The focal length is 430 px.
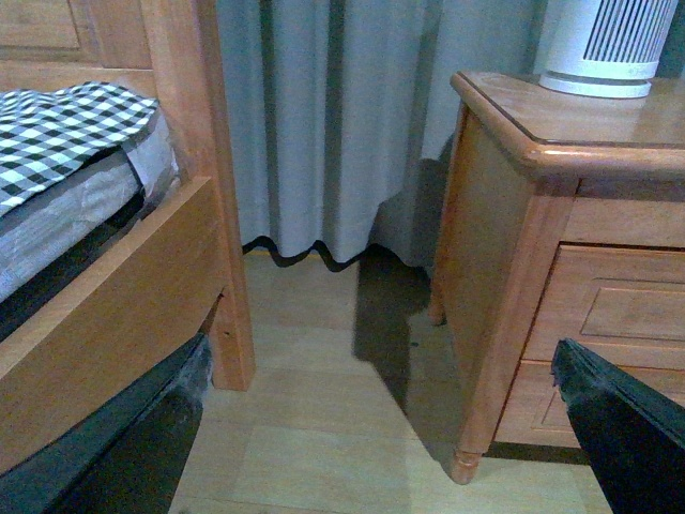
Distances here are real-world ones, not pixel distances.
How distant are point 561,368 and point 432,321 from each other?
0.797 m

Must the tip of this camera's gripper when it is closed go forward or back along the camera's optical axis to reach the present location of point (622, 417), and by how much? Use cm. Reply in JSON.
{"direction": "back", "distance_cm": 2.2}

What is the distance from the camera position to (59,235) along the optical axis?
1.029 feet

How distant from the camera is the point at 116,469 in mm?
67

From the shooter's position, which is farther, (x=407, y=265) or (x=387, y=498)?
(x=407, y=265)

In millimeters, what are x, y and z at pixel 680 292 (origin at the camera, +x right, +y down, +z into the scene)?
(322, 28, 402)

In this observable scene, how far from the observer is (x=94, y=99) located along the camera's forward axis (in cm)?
41.4

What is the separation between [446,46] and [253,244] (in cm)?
67.1

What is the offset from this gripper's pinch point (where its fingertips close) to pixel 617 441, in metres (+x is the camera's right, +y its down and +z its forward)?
(0.044, 0.013, -0.020)

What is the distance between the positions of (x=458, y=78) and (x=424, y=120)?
24.4cm

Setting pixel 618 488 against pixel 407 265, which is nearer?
pixel 618 488

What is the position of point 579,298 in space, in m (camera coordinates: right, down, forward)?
(0.233, 0.034, 0.417)

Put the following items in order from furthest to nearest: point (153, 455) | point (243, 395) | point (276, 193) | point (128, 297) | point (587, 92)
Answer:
point (276, 193) > point (243, 395) > point (587, 92) > point (128, 297) > point (153, 455)

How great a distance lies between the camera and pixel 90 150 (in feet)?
1.119

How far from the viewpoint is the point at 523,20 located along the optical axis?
2.412ft

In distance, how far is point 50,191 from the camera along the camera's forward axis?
0.308 meters

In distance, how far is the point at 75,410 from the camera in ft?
0.940

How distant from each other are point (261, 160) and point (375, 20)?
37.3 cm

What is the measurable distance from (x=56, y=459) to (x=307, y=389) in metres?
0.694

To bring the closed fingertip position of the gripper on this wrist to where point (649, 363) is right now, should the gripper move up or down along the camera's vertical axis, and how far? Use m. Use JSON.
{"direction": "down", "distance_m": 0.084}

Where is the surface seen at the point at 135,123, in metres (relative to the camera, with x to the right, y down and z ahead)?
(-0.193, -0.130, 0.396)

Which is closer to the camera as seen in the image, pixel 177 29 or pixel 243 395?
pixel 177 29

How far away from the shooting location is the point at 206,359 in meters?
0.098

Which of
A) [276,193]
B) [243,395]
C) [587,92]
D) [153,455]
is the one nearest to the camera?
[153,455]

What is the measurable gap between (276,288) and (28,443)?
0.735 meters

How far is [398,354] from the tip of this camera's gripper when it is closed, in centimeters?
72.3

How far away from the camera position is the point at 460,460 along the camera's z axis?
0.578 metres
